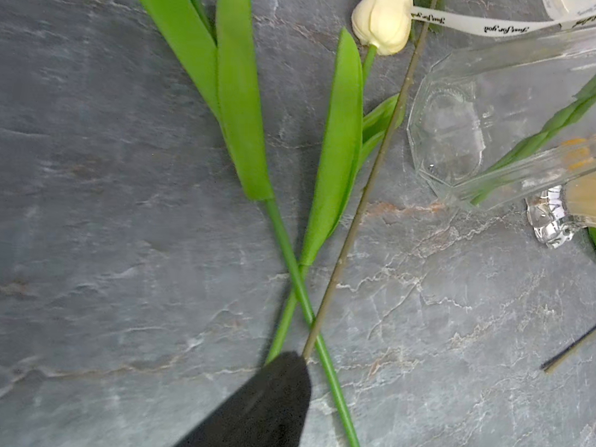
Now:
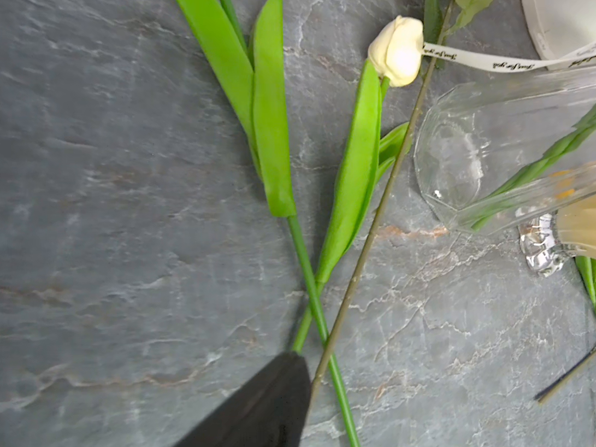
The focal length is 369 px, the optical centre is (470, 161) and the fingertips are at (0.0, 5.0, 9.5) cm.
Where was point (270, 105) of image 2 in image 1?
[237, 84]
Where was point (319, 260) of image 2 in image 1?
[303, 243]
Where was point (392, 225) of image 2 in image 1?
[385, 202]
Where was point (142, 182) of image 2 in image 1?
[105, 170]
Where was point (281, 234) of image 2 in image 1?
[262, 217]
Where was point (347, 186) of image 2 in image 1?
[329, 167]
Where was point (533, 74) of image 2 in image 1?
[534, 37]
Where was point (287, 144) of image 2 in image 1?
[261, 124]
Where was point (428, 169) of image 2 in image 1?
[420, 143]
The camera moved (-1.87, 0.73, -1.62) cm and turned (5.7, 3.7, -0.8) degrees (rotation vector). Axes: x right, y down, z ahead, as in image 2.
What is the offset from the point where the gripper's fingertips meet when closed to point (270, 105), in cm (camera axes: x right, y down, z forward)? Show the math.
In image 1: (237, 84)
Lens distortion: small
Without the rotation = (237, 84) rotated by (-5.7, -3.7, 0.8) degrees = (207, 116)
Disparity in x = 207 - 270 = -63 px
Pixels from centre = 207 - 470 = -263 px
Depth = (focal length * move right - pixels from centre * move ahead) / disparity = (369 * (-1.87) - (-263) * (-1.62)) / (-63) = (-690.03 - 426.06) / (-63) = -1116.09 / (-63) = 17.7 cm
Right of the camera ≈ -9.6 cm
Down from the camera ≈ -2.5 cm
Offset = (right, down, depth) - fingertips = (-9.6, -2.5, 17.7) - (0.0, 5.0, 9.5) = (-9.6, -7.5, 8.2) cm
Would the fingertips close on that exact spot? no
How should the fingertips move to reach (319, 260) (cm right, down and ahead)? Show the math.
In image 1: (303, 243)
Lens distortion: small
Without the rotation = (303, 243) rotated by (-5.7, -3.7, 0.8) degrees = (267, 283)
Disparity in x = 267 - 319 = -52 px
Pixels from centre = 267 - 470 = -203 px
Depth = (focal length * move right - pixels from centre * move ahead) / disparity = (369 * (-1.87) - (-203) * (-1.62)) / (-52) = (-690.03 - 328.86) / (-52) = -1018.89 / (-52) = 19.6 cm
Right of the camera ≈ -8.0 cm
Down from the camera ≈ 4.9 cm
Offset = (right, down, depth) - fingertips = (-8.0, 4.9, 19.6) - (0.0, 5.0, 9.5) = (-8.0, -0.1, 10.1) cm
Would the fingertips close on that exact spot? no
